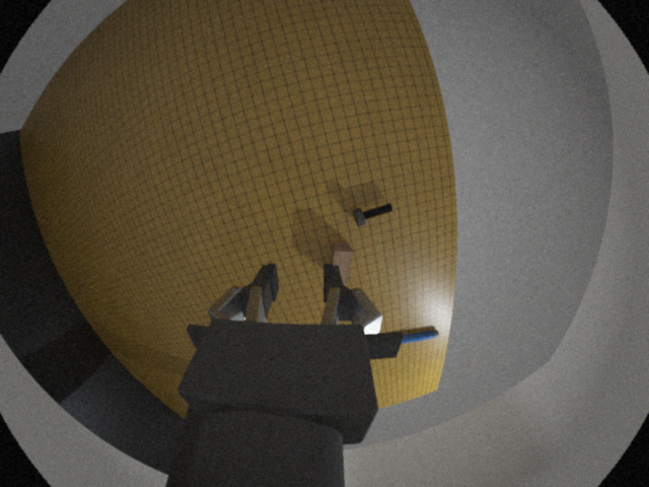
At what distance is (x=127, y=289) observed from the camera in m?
0.324

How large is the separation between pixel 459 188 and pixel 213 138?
4.743 ft

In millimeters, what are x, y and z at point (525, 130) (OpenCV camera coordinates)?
(1518, -853, 1081)

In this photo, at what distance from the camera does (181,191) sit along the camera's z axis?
0.872ft

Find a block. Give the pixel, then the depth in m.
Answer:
(342, 259), 0.291 m

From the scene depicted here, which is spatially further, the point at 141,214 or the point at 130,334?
the point at 130,334

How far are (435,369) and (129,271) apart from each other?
0.721 meters

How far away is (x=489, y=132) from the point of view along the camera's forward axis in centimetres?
110.2

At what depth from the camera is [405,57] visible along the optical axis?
0.698 feet

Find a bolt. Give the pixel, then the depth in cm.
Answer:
[370,213], 28.3 cm

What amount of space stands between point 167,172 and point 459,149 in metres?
1.468

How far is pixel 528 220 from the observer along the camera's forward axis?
138.7 cm

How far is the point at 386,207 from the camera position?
281mm

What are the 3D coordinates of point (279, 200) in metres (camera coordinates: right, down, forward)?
(-0.058, -0.055, 0.283)

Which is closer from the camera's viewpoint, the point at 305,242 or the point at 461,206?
the point at 305,242

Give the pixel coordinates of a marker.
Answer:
(420, 336)

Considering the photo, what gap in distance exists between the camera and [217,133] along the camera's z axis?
0.241 meters

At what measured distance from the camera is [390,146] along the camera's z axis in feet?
0.865

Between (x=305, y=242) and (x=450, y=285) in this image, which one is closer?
(x=305, y=242)

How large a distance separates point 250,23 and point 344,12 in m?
0.120
